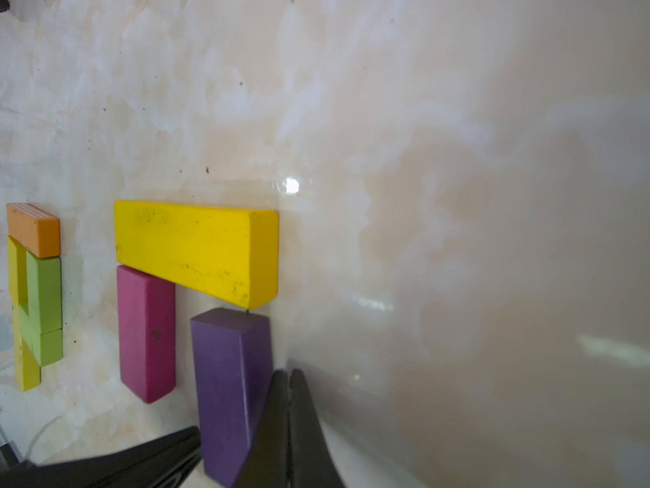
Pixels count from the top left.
Q: How far do you reckon the yellow bar at x=194, y=249 is from the tilted purple block at x=226, y=380 in cm?
A: 4.5 centimetres
Q: Between the yellow bar at x=194, y=249 and the spot at pixel x=44, y=253, which is further from where the shot was taken?
A: the spot at pixel x=44, y=253
Q: Say which is nearer to the lens: the spot at pixel x=390, y=453 or the spot at pixel x=85, y=42.
A: the spot at pixel x=390, y=453
Q: Quick check: how far is the spot at pixel x=390, y=453 from the spot at pixel x=154, y=185 in cm?
A: 14.6 centimetres
Q: Checking: how far is the tilted purple block at x=226, y=380 from my camera right now in cm?
A: 9.4 centimetres
Q: hey which is further back, the spot at pixel x=154, y=185 or the spot at pixel x=334, y=72
A: the spot at pixel x=154, y=185
Q: i need the depth for the spot at pixel x=32, y=411
Use cm.
A: 28.5 centimetres
